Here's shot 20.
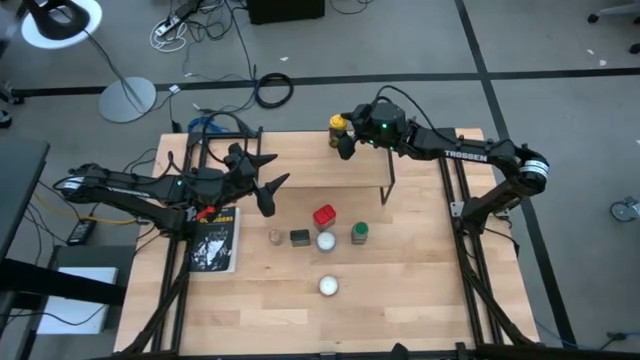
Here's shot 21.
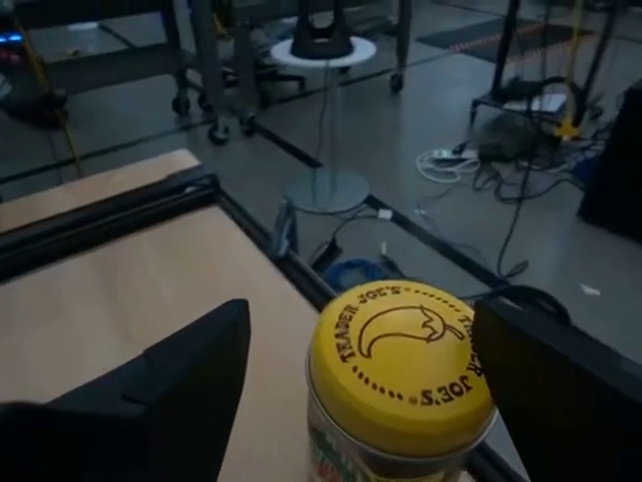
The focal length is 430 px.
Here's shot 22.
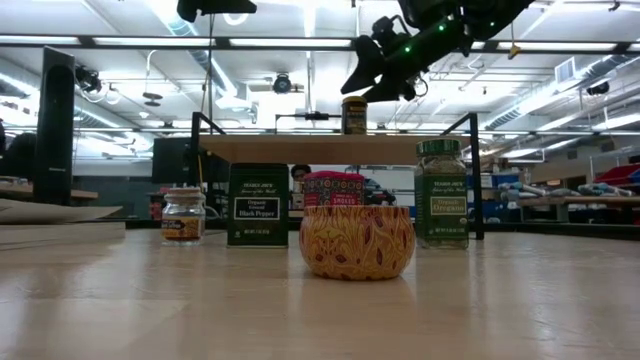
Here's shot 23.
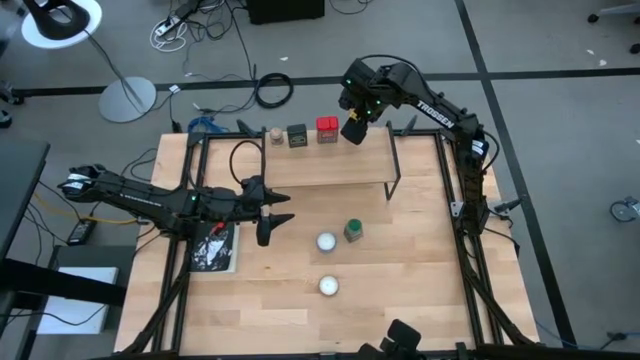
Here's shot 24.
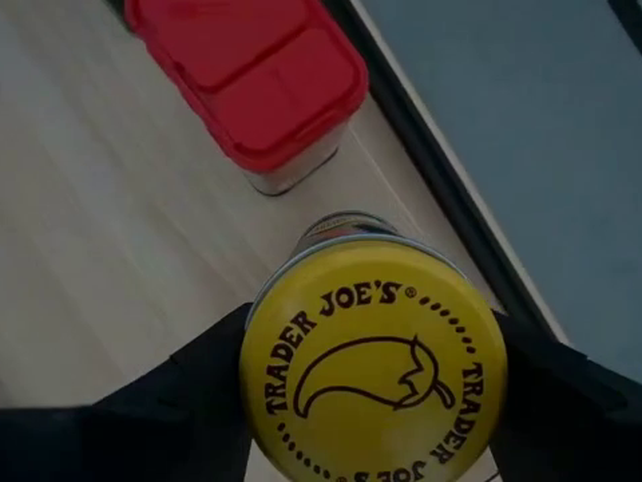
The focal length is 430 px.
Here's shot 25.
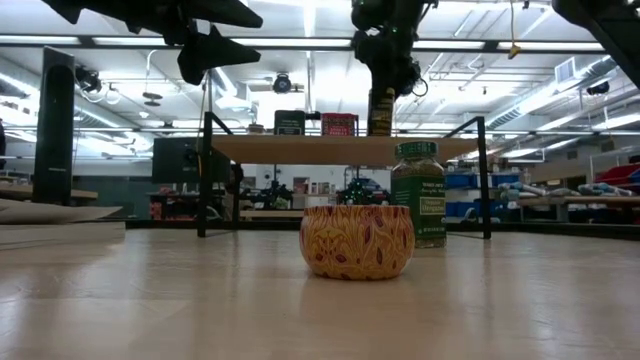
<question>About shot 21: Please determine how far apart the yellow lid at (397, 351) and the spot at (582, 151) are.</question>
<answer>2.47 m</answer>
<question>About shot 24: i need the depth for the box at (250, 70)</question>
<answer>0.12 m</answer>
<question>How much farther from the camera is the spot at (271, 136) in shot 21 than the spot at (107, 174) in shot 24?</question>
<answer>2.31 m</answer>
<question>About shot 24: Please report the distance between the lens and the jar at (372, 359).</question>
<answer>0.07 m</answer>
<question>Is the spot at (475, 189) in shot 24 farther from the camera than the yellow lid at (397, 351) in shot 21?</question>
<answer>yes</answer>
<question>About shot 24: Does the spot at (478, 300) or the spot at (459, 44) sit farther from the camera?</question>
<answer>the spot at (459, 44)</answer>
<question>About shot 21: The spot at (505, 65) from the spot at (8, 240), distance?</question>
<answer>2.94 m</answer>
